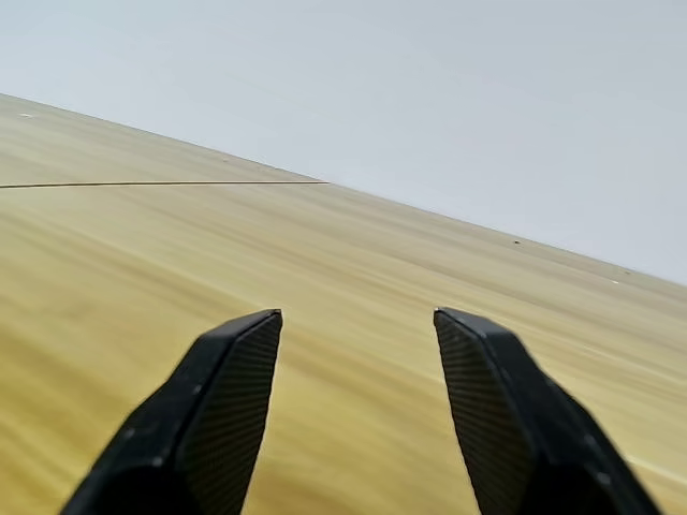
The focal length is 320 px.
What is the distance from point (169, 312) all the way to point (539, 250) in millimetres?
517

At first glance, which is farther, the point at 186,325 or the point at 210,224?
the point at 210,224

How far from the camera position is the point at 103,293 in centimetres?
17.6

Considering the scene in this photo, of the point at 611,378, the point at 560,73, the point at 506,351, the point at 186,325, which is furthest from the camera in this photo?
the point at 560,73

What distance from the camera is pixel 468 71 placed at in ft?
1.545

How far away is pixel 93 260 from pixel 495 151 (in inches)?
20.42

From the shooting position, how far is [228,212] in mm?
339

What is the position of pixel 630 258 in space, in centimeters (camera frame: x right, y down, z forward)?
(43.0, -3.0, 49.2)

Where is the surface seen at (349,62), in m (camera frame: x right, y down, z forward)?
(0.003, -0.338, 0.512)

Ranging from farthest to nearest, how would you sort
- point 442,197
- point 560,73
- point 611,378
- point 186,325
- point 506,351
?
point 442,197 > point 560,73 > point 611,378 > point 186,325 > point 506,351

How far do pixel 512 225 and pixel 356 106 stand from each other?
0.322 m

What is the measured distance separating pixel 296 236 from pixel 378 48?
0.360m

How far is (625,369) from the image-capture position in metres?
0.234

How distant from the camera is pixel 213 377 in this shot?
0.062m

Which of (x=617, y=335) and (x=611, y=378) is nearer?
(x=611, y=378)

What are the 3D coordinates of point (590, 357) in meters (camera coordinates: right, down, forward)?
(0.176, 0.058, 0.235)

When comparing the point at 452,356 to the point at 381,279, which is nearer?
the point at 452,356

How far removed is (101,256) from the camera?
0.209m

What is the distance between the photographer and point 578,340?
256mm

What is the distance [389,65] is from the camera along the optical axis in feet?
1.635

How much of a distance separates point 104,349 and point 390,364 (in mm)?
134

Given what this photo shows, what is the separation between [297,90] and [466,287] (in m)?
0.450

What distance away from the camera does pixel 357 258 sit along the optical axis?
1.025 feet
